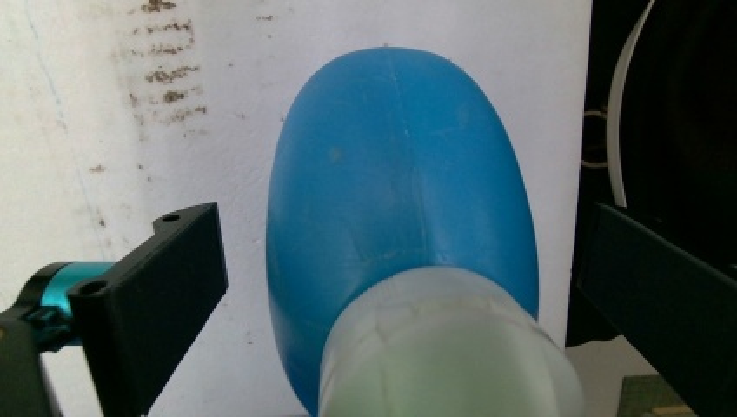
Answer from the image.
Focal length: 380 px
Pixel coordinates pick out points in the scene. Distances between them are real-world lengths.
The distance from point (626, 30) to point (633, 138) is 9.0 cm.
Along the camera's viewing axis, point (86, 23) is 19.3 cm out.
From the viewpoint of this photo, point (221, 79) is 20.6 cm away.
